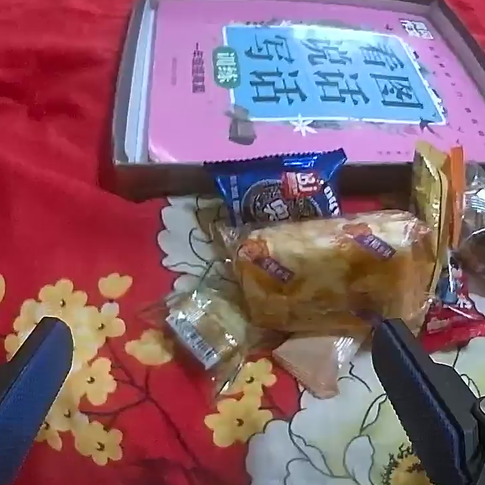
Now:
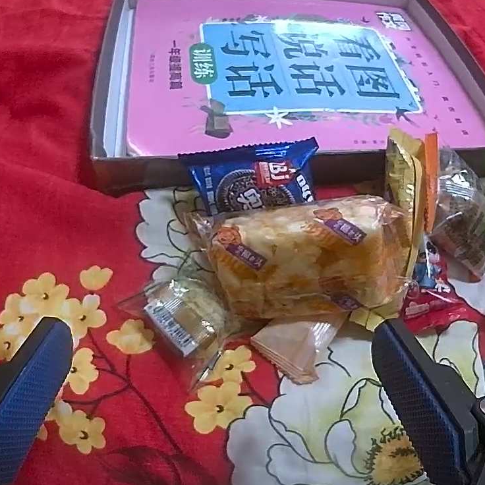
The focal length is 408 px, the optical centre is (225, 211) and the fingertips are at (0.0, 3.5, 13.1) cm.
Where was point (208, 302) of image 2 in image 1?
[230, 314]
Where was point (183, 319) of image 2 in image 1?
[206, 331]
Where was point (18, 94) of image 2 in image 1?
[37, 93]
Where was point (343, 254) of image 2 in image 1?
[371, 270]
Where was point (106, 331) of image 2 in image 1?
[125, 341]
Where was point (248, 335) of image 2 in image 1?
[269, 348]
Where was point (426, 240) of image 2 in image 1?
[449, 255]
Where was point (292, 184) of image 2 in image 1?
[319, 196]
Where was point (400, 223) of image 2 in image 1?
[428, 238]
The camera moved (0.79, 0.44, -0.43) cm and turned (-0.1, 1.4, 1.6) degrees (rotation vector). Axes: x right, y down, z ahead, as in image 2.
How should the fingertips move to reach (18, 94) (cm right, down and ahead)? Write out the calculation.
In image 1: (37, 93)
Lens distortion: too large to triangulate
Depth ~ 27.7 cm
Right of the camera ~ -16.0 cm
Down from the camera ~ -9.0 cm
From the fingertips = (right, down, depth) - fingertips = (-16.0, -9.0, 27.7) - (0.0, 3.5, 13.1) = (-16.0, -12.5, 14.6) cm
Between the fingers? no
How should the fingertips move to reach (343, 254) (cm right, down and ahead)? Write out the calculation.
In image 1: (371, 270)
Lens distortion: too large to triangulate
Depth ~ 16.9 cm
Right of the camera ~ 5.1 cm
Down from the camera ~ 1.9 cm
From the fingertips = (right, down, depth) - fingertips = (5.1, 1.9, 16.9) - (0.0, 3.5, 13.1) = (5.1, -1.6, 3.8) cm
Between the fingers? no
